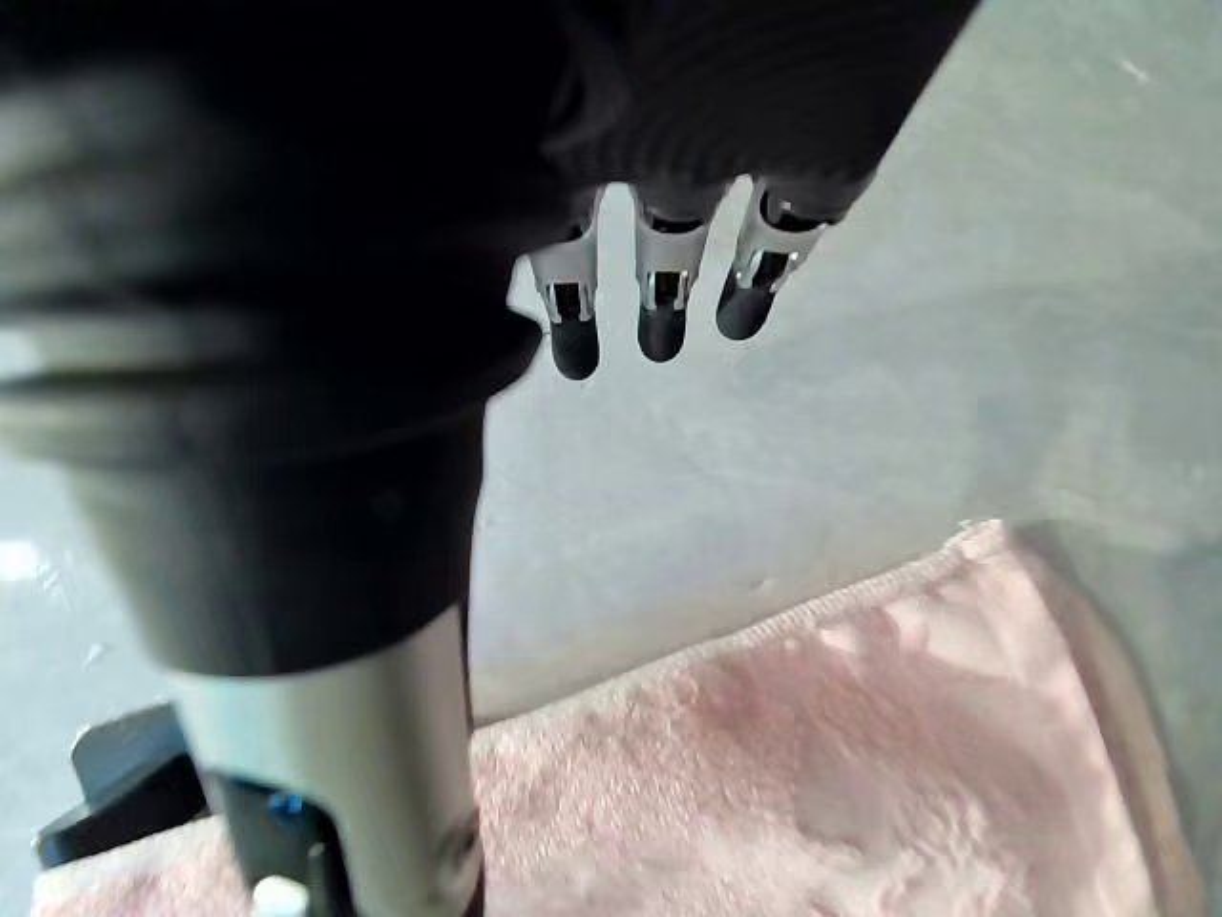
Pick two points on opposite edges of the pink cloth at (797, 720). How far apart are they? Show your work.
Real span: about 27.4 cm
Endpoints: (516, 720), (1146, 720)
Apparent span = 1146 - 516 = 630 px
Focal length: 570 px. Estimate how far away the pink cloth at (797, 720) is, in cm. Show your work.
Depth = focal length * real span / apparent span = 570 * 27.4 / 630 = 24.8 cm
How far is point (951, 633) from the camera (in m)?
0.240
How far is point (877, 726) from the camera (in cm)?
23.4
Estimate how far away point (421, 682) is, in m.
0.067
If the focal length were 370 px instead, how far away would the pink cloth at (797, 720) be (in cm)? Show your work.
Depth = focal length * real span / apparent span = 370 * 27.4 / 630 = 16.1 cm
